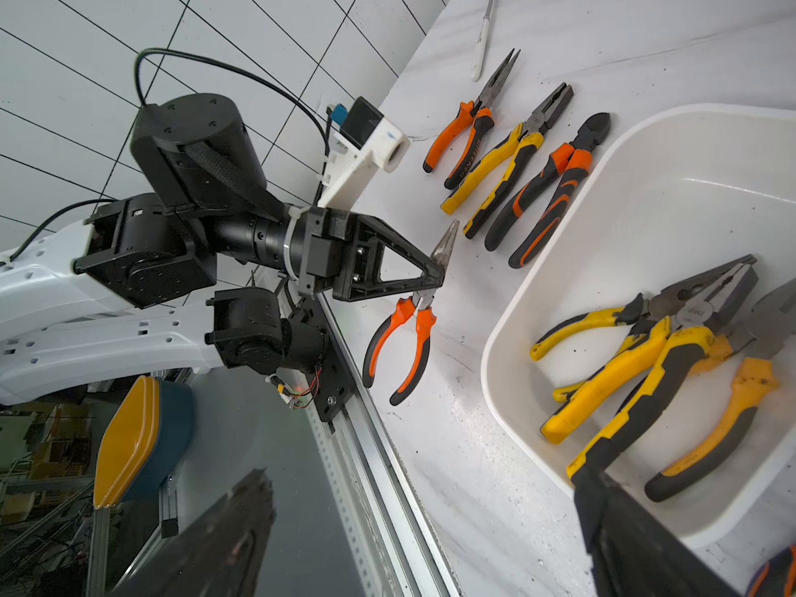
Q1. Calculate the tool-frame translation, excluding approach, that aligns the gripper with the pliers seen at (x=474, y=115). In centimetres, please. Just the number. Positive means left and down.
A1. [-5.9, -9.3]

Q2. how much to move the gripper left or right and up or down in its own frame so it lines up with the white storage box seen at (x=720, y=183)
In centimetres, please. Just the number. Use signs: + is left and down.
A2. [-22.3, -4.8]

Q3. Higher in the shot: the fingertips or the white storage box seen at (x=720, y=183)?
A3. The white storage box seen at (x=720, y=183).

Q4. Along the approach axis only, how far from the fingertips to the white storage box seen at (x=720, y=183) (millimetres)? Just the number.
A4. 205

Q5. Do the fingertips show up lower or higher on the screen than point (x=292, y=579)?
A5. Higher.

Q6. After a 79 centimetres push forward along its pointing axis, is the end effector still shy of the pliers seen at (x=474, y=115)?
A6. No.

